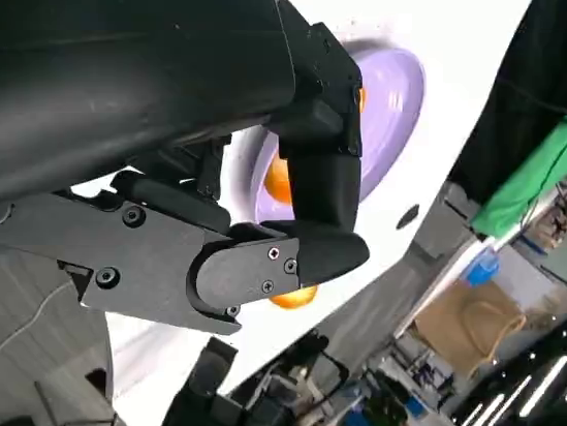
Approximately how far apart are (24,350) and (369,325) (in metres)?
4.083

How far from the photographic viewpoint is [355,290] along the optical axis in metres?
0.790

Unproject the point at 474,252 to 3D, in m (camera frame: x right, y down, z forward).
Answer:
(0.566, 0.119, 1.179)

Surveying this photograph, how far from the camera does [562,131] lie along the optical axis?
70.5cm

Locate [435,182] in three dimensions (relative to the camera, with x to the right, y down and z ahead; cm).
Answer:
(25.4, -5.1, 67.0)

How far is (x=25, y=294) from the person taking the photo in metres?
1.098

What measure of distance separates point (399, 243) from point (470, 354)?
747 millimetres

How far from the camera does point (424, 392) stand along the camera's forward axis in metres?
5.817

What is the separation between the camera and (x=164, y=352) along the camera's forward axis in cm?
41.7

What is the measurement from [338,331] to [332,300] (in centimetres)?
344.9

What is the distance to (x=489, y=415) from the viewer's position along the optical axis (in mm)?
5272

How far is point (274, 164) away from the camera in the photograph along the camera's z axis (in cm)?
30.7

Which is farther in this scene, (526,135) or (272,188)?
(526,135)

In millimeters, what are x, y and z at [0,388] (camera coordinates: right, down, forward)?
(-872, 543, 1280)

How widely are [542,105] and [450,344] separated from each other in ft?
2.877

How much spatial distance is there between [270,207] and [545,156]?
0.659m

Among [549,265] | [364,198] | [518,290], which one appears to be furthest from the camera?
[518,290]

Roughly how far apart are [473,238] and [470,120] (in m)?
0.521

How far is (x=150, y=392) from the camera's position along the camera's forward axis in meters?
0.456

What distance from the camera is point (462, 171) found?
35.04 inches

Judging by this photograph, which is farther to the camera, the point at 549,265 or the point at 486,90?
the point at 549,265

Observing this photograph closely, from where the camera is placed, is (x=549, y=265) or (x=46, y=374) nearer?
(x=549, y=265)

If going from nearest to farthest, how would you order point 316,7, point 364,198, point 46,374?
1. point 316,7
2. point 364,198
3. point 46,374
